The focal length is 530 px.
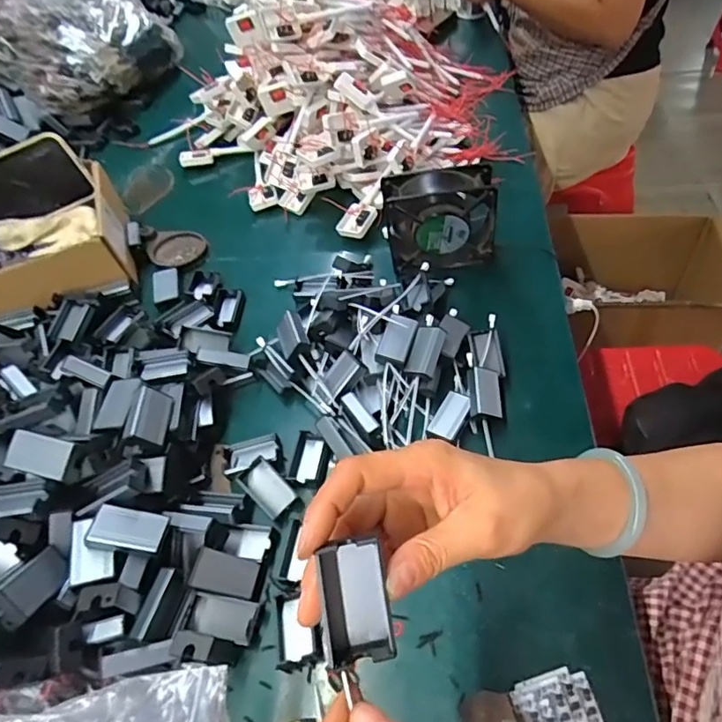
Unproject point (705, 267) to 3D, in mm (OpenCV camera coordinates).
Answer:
(853, -230, 1208)

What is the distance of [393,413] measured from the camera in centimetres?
51.5

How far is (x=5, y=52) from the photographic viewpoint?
894 mm

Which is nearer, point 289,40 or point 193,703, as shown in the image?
point 193,703

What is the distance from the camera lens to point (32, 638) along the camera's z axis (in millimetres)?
411

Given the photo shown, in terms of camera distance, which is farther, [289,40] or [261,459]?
[289,40]

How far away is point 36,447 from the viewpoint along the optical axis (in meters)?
0.45

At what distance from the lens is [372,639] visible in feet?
0.81

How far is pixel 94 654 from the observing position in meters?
0.41

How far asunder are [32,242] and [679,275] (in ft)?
4.28

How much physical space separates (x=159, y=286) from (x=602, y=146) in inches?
35.26

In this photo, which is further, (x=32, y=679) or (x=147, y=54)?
(x=147, y=54)

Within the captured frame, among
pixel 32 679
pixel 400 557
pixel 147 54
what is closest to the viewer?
pixel 400 557

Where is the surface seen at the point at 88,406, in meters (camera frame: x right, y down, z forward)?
(-0.235, 0.041, 0.511)

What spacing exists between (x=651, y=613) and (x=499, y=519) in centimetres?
29.5

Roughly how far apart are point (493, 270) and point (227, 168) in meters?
0.48

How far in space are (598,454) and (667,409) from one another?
1.290 feet

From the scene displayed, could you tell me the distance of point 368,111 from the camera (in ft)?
2.33

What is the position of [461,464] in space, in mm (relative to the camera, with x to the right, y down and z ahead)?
(53, 53, 271)

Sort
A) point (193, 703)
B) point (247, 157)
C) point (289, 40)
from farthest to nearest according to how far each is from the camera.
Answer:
point (247, 157) → point (289, 40) → point (193, 703)

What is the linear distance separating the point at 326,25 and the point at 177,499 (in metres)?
0.61

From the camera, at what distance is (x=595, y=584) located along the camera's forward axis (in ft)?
1.31

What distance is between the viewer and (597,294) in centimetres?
119.6
